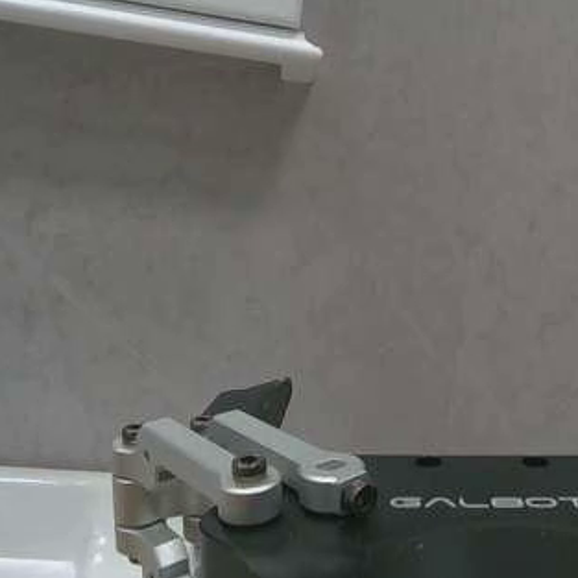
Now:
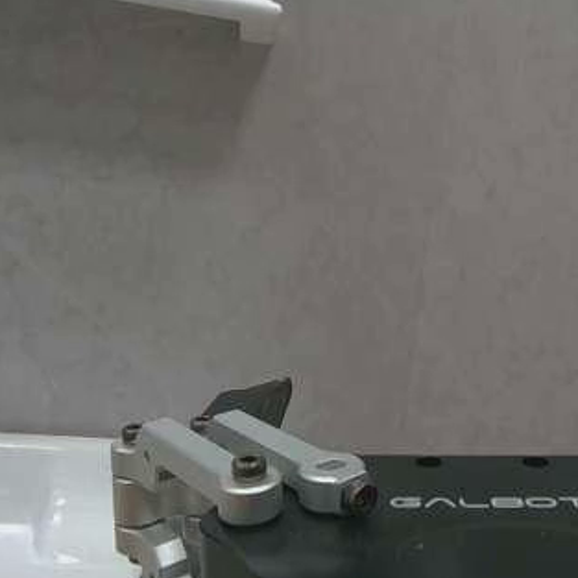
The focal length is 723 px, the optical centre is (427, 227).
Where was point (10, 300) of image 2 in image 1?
[55, 337]
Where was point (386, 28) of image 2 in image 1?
[426, 65]
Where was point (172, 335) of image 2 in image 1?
[213, 372]
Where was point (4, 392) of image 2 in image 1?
[49, 428]
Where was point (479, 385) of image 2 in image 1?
[519, 422]
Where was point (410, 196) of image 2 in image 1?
[450, 232]
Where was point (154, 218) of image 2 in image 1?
[196, 256]
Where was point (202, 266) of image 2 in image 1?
[242, 304]
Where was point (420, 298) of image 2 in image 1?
[460, 334]
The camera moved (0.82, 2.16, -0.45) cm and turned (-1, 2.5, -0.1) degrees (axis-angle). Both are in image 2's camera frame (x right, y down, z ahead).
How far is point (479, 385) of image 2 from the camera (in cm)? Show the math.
In image 1: (519, 422)
Lens distortion: small
Without the rotation = (519, 422) rotated by (1, -2.5, 0.1) degrees = (486, 408)
Disparity in y = 408 − 385 = 23 px
Pixels from centre = 408 − 227 = 181 px
Depth = (focal length × move down − pixels from centre × move ahead) ÷ disparity = (723 × 2.16 − 181 × (-0.45)) ÷ 23 = (1561.68 − (-81.45)) ÷ 23 = 1643.13 ÷ 23 = 71.4 cm
